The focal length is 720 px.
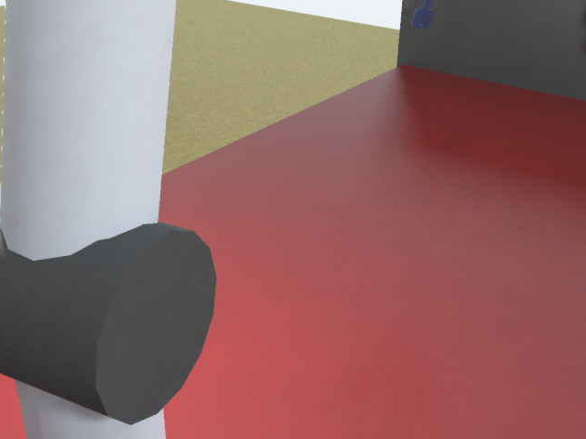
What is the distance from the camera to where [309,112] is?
114.3 cm

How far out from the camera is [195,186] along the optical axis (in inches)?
35.17

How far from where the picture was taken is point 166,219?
813 mm

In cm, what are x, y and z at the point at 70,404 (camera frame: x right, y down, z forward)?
(-10.3, 8.6, 33.7)

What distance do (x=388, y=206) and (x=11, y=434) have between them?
1.603ft

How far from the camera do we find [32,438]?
0.359m

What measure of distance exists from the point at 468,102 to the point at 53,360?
1019 millimetres

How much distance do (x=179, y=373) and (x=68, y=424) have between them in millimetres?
55

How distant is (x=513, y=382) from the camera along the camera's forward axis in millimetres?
574

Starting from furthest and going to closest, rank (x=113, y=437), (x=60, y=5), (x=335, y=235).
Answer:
(x=335, y=235), (x=113, y=437), (x=60, y=5)

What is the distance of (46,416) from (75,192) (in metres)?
0.115

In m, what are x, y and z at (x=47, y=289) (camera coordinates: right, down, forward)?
(-0.102, 0.029, 0.304)

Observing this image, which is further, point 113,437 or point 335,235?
point 335,235

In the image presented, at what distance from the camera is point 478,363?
595 mm

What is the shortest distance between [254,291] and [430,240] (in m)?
0.214

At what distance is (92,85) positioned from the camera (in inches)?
11.50

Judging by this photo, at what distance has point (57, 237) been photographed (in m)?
0.307

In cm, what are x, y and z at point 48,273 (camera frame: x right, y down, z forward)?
(-10.2, 2.3, 30.5)

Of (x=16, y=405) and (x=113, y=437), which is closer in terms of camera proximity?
(x=113, y=437)

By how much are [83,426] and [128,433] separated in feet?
0.078

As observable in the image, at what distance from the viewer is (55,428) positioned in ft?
1.133

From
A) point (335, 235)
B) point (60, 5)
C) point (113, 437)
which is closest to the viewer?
point (60, 5)
